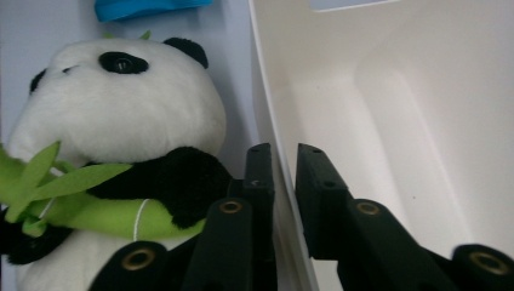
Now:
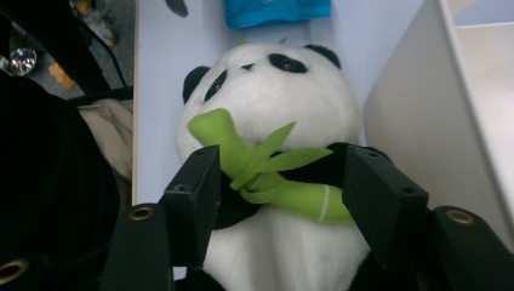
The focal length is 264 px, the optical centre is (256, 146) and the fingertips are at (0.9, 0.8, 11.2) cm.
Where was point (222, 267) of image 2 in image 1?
out of view
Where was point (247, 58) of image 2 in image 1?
[71, 60]
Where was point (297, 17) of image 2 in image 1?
[176, 5]
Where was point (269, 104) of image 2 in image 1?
[81, 114]
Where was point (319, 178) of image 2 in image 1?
[142, 193]
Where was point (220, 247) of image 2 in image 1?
[32, 283]
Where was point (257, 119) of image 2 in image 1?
[69, 132]
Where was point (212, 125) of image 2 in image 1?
out of view
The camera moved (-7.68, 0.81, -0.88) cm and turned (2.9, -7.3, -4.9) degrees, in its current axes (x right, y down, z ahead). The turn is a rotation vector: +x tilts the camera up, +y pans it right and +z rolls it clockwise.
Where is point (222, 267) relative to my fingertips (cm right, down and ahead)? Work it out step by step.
Same point in image 1: out of view, so can't triangulate
Depth ≈ 14.2 cm
Right of the camera = (x − centre x) × depth ÷ focal length = (222 − 256) × 14.2 ÷ 264 = -1.8 cm
Down from the camera = (y − centre y) × depth ÷ focal length = (267 − 146) × 14.2 ÷ 264 = 6.5 cm
Offset = (right, down, depth) − fingertips = (-1.8, 6.5, 14.2) − (0.9, 0.8, 11.2) = (-2.7, 5.7, 3.0) cm
Between the fingers? no
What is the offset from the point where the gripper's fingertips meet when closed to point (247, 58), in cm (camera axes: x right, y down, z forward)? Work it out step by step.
Same point in image 1: (71, 60)
Lens distortion: small
Corrected for the turn = (71, 60) rotated by (-2.9, 7.3, 4.9) degrees = (126, 68)
Disparity in x = 126 − 247 = -121 px
Pixels from centre = 126 − 256 = -130 px
Depth = (focal length × move right − pixels from centre × move ahead) ÷ disparity = (264 × (-7.68) − (-130) × (-0.88)) ÷ (-121) = (-2027.52 − 114.4) ÷ (-121) = -2141.92 ÷ (-121) = 17.7 cm
Right of the camera = (x − centre x) × depth ÷ focal length = (247 − 256) × 17.7 ÷ 264 = -0.6 cm
Down from the camera = (y − centre y) × depth ÷ focal length = (58 − 146) × 17.7 ÷ 264 = -5.9 cm
Offset = (right, down, depth) − fingertips = (-0.6, -5.9, 17.7) − (0.9, 0.8, 11.2) = (-1.5, -6.7, 6.5) cm
Between the fingers? no
